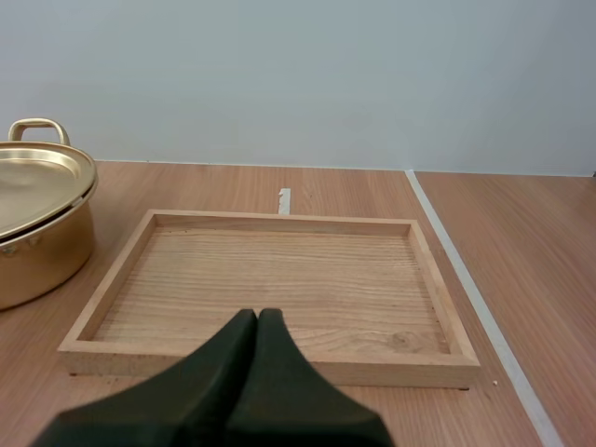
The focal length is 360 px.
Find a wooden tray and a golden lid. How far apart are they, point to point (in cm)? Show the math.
Wooden tray: at (357, 286), depth ≈ 29.5 cm
Golden lid: at (44, 176), depth ≈ 29.8 cm
Gap in the image plane ≈ 27.5 cm
Depth gap = 29.8 - 29.5 = 0.3 cm
Distance = √(gap in the image plane² + depth gap²) = √(27.5² + 0.3²) = 27.5 cm
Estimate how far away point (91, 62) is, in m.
0.41
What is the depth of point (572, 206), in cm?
42.7
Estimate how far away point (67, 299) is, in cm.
28.3
